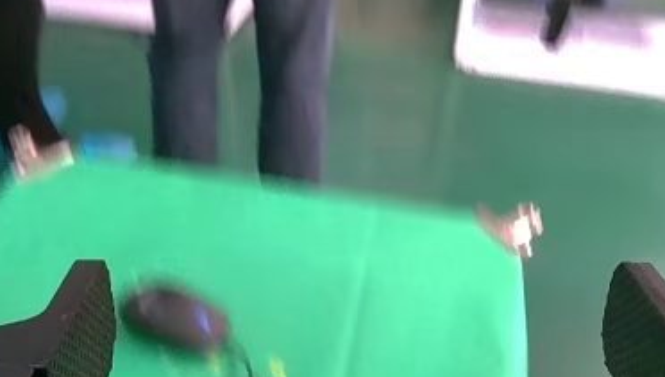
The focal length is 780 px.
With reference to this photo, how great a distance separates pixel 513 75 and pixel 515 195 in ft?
2.103

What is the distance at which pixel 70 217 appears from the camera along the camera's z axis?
0.791 m

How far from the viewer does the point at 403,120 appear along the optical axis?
236.9 centimetres

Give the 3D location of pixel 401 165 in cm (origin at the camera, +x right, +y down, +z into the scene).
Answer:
(19.0, -6.2, 218.5)

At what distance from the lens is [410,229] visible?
0.809m

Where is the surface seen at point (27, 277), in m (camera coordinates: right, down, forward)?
(-0.288, 0.085, 0.723)

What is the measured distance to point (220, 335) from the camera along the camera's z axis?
26.36 inches

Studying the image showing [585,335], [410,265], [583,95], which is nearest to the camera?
[410,265]

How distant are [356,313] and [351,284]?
0.117 feet

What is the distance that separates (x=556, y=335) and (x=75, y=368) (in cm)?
171.1

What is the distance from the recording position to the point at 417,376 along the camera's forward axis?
0.660 metres

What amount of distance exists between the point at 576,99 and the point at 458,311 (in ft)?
6.451

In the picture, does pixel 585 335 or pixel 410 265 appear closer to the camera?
pixel 410 265

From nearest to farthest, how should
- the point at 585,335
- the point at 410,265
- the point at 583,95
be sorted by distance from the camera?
the point at 410,265 < the point at 585,335 < the point at 583,95

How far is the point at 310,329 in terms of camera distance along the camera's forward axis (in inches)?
27.26

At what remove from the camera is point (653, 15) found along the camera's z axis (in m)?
3.026

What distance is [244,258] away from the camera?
758mm

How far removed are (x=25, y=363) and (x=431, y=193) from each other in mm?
2006

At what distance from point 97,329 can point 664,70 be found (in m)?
2.825

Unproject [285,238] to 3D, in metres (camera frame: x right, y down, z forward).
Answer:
(-0.048, 0.051, 0.783)

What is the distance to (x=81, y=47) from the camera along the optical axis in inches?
104.77
